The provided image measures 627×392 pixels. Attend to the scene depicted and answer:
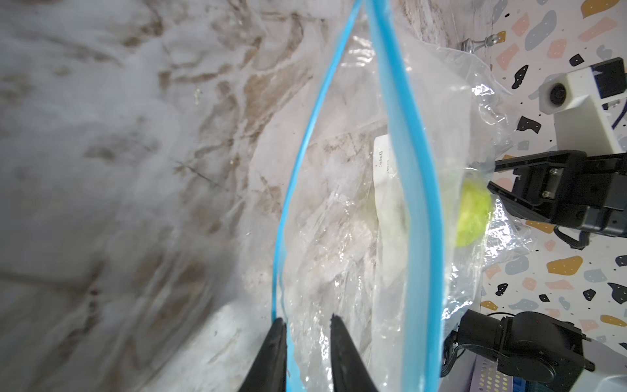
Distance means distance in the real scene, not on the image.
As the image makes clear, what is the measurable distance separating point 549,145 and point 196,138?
702mm

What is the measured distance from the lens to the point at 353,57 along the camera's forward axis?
15.7cm

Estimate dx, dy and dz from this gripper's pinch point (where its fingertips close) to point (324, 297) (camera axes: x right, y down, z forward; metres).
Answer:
(0.010, 0.012, 0.060)

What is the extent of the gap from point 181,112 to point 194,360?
0.325ft

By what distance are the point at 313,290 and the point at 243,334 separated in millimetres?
51

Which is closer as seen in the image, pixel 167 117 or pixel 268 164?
pixel 167 117

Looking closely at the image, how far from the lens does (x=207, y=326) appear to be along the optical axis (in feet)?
0.329

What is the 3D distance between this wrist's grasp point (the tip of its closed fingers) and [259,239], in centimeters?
4.6

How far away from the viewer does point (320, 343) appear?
15.7 cm

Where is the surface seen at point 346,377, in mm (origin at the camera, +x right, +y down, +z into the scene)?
(11, 47, 63)

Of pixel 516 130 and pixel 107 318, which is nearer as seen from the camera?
pixel 107 318

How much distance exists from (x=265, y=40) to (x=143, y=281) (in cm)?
11.4

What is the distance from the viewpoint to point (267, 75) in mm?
111

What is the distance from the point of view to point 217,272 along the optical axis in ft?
0.334

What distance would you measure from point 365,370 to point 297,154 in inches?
3.89

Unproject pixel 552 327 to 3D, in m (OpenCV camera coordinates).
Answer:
(0.351, 0.168, 0.317)

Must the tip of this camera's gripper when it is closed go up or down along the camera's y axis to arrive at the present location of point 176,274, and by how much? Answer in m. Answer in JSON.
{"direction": "up", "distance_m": 0.023}

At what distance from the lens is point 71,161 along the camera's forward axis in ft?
0.221

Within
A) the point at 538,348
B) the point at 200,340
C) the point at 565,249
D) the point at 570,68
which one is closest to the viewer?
the point at 200,340

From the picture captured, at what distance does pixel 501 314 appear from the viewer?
62.1 cm

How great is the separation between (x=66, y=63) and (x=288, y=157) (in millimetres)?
86

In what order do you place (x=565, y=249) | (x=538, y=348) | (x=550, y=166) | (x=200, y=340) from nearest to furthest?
1. (x=200, y=340)
2. (x=550, y=166)
3. (x=538, y=348)
4. (x=565, y=249)

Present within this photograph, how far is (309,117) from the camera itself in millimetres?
133

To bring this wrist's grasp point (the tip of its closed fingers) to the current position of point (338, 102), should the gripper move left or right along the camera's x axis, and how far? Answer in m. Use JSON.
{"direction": "right", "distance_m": 0.019}

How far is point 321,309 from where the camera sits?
15.5 cm

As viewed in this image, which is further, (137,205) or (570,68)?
(570,68)

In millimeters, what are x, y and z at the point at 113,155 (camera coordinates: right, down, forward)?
(-66, -15, 74)
